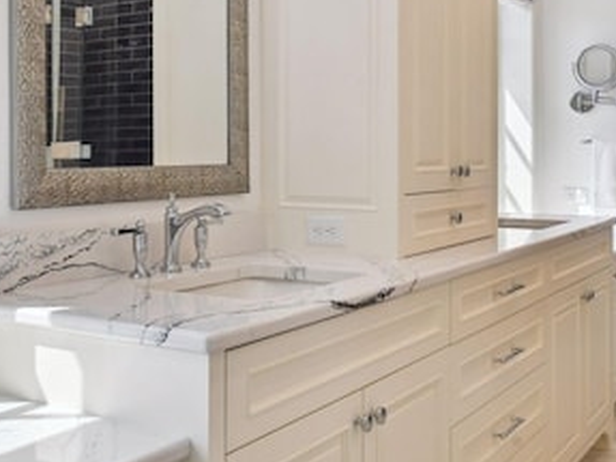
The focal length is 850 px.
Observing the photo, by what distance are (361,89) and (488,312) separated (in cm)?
70

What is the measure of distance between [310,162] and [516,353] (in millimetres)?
847

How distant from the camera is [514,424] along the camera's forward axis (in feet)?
8.37

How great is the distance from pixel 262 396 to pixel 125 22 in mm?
1007

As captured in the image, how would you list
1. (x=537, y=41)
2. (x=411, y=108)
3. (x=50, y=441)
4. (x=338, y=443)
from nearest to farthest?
1. (x=50, y=441)
2. (x=338, y=443)
3. (x=411, y=108)
4. (x=537, y=41)

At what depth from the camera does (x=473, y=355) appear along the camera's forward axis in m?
2.26

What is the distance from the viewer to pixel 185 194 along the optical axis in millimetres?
2202

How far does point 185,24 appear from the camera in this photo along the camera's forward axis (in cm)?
219

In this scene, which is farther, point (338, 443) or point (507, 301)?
point (507, 301)

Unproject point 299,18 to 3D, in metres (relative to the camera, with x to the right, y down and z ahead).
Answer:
(-0.02, -0.61, 2.37)

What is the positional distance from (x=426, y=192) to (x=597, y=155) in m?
2.16

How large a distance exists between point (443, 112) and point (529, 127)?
84.8 inches

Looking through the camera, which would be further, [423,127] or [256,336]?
[423,127]

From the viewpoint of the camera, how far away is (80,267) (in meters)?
1.88

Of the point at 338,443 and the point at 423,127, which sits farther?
the point at 423,127

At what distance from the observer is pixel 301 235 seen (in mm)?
2433

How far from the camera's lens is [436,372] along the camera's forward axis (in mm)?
2067

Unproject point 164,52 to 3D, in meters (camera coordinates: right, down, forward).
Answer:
(-0.37, -0.46, 2.12)

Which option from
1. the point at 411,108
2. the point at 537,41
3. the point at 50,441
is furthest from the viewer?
the point at 537,41

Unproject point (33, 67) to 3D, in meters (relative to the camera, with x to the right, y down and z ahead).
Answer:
(-0.57, -0.34, 1.74)

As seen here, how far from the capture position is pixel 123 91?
1998 millimetres

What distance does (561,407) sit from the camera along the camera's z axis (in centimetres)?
298

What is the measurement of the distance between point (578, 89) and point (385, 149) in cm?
250
